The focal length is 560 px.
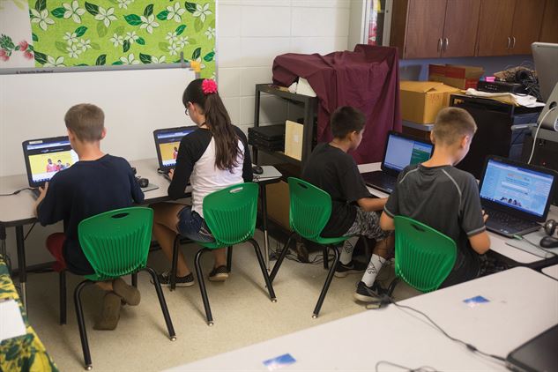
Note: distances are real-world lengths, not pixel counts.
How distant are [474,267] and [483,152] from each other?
66.4 inches

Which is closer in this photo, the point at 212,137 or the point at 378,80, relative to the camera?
the point at 212,137

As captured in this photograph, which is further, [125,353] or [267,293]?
[267,293]

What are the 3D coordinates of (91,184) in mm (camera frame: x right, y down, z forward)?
(-853, -6, 2525)

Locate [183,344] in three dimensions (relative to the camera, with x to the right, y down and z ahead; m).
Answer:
(-0.48, 0.80, 2.80)

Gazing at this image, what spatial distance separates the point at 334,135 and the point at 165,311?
4.25 feet

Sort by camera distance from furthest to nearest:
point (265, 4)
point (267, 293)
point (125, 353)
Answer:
point (265, 4) > point (267, 293) > point (125, 353)

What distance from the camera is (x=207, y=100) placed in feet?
9.55

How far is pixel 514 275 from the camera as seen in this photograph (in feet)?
6.74

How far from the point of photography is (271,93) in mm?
3949

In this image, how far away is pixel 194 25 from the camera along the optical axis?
3701 mm

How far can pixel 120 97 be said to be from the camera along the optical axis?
3531mm

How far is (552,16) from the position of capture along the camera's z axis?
5.16 m

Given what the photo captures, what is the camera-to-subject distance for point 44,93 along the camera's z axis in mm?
3283

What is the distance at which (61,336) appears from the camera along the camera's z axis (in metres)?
2.86

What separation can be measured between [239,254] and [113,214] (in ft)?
4.85

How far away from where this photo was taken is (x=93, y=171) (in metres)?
2.52

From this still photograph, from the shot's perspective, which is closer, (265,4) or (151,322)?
(151,322)

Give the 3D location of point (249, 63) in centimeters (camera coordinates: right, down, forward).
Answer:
(-22, -89, 404)

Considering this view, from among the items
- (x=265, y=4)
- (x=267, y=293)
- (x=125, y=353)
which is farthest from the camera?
(x=265, y=4)

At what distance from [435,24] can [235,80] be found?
166 centimetres

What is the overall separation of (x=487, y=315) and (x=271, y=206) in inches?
98.7

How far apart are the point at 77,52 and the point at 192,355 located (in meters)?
1.92
